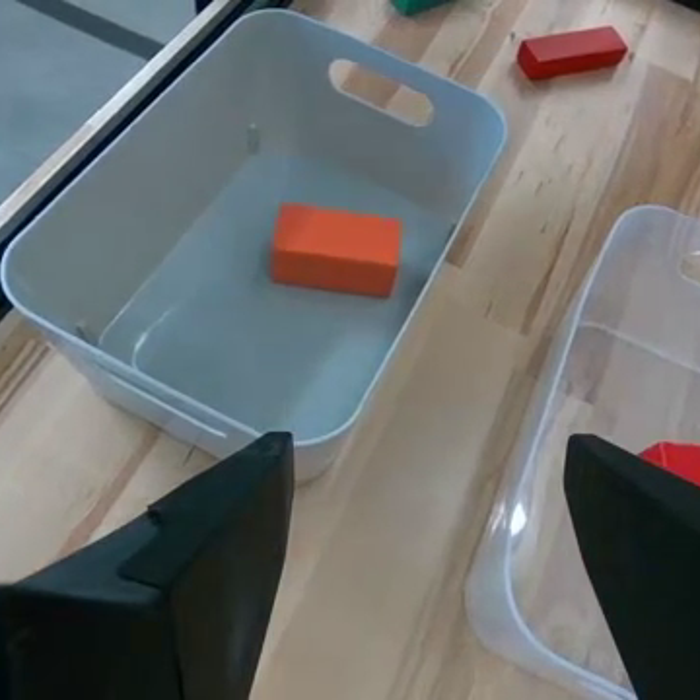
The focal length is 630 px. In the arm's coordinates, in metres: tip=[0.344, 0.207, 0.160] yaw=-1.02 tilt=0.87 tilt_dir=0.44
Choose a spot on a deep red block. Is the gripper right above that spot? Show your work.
Deep red block: at (683, 457)
Spot straight below the gripper: (359, 609)
Gap right in the image ≈ 0.142 m
Gap up in the image ≈ 0.061 m
Image right, in the arm's axes = (cos(yaw), sin(yaw)) = (cos(-1.02), sin(-1.02)) = (0.523, -0.852)
Image up, in the arm's axes = (-sin(yaw), cos(yaw)) = (0.852, 0.523)
Move = gap right * image right + gap up * image up = 0.142 * (0.523, -0.852) + 0.061 * (0.852, 0.523) = (0.126, -0.089) m
Goal = tip + move = (0.344, 0.207) + (0.126, -0.089) = (0.470, 0.118) m
Length of the move = sqrt(0.126^2 + (-0.089)^2) = 0.154 m
Lined up (within 0.02 m)? 0.154 >= 0.02, so no
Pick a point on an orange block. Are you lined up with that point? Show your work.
Orange block: at (337, 245)
Spot straight below the gripper: (359, 609)
Gap right in the image ≈ -0.016 m
Gap up in the image ≈ 0.159 m
Image right, in the arm's axes = (cos(yaw), sin(yaw)) = (cos(-1.02), sin(-1.02)) = (0.523, -0.852)
Image up, in the arm's axes = (-sin(yaw), cos(yaw)) = (0.852, 0.523)
Move = gap right * image right + gap up * image up = -0.016 * (0.523, -0.852) + 0.159 * (0.852, 0.523) = (0.127, 0.097) m
Goal = tip + move = (0.344, 0.207) + (0.127, 0.097) = (0.471, 0.304) m
Length of the move = sqrt(0.127^2 + 0.097^2) = 0.160 m
Lined up (within 0.02 m)? 0.160 >= 0.02, so no
